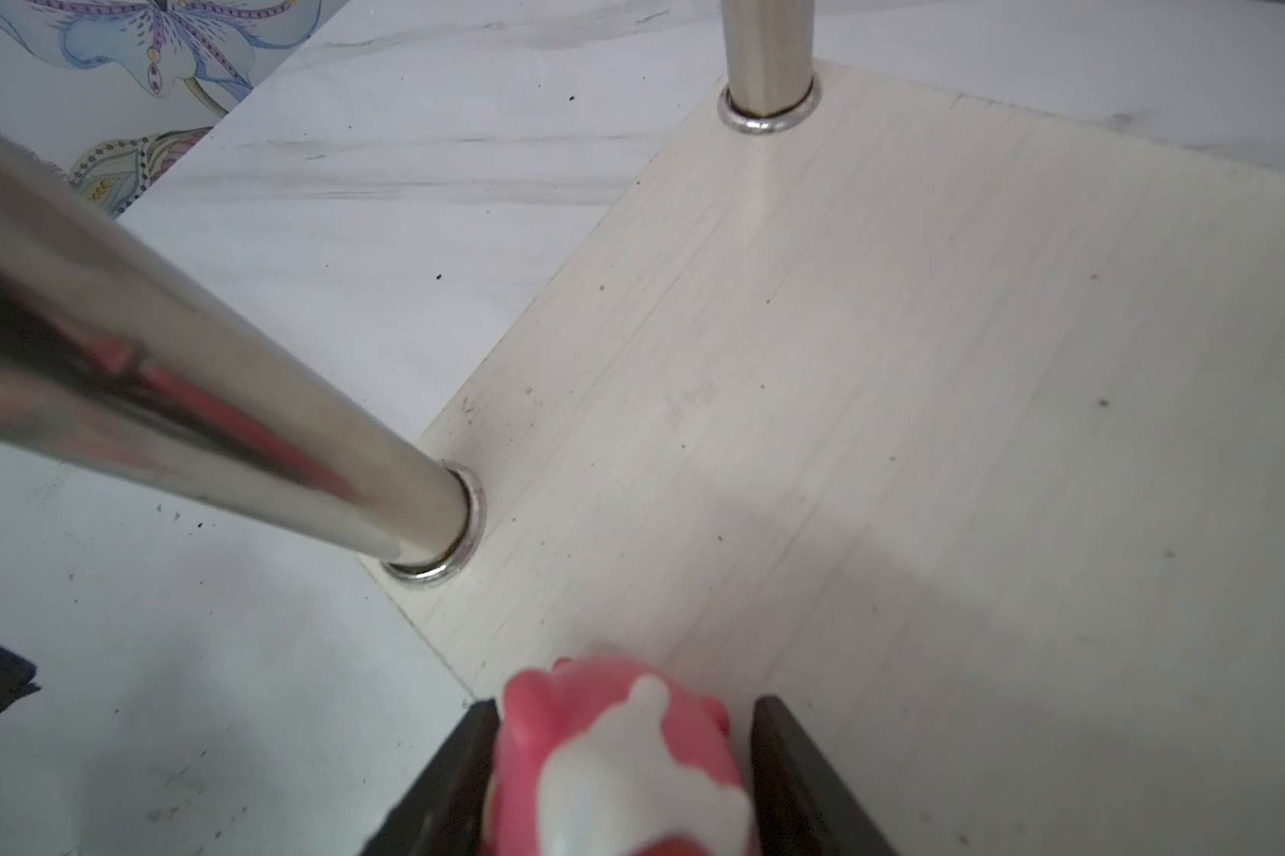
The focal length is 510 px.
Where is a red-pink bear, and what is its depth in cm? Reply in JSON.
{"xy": [606, 762], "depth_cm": 6.8}
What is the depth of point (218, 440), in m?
0.074
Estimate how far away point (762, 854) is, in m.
0.088
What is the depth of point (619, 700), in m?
0.075
